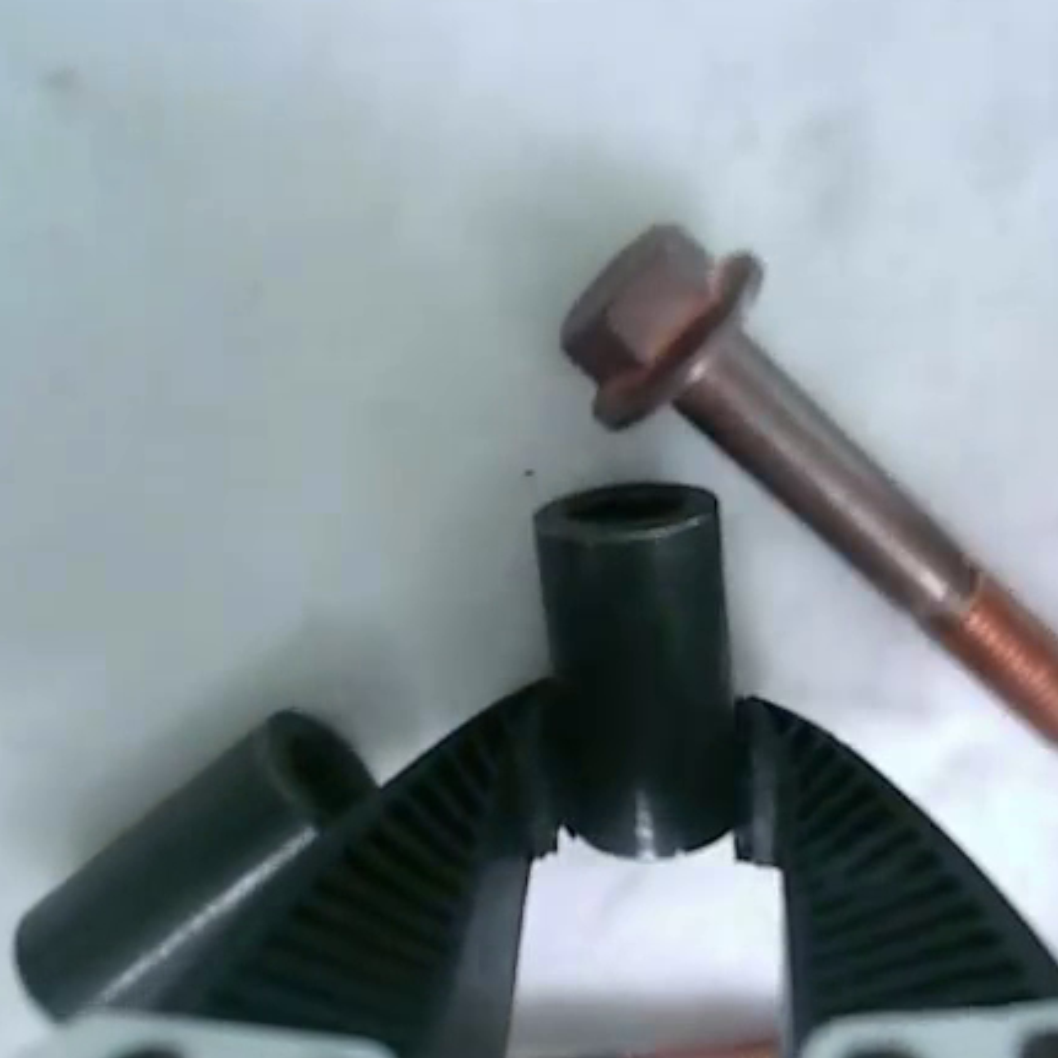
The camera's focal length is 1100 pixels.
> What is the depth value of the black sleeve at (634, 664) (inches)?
4.2 inches
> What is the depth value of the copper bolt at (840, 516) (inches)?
4.5 inches
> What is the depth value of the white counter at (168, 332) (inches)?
4.1 inches
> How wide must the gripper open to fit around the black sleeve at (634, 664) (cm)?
1.8 centimeters
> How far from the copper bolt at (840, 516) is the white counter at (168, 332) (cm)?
6.8 centimeters
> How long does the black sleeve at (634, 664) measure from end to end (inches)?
1.5 inches
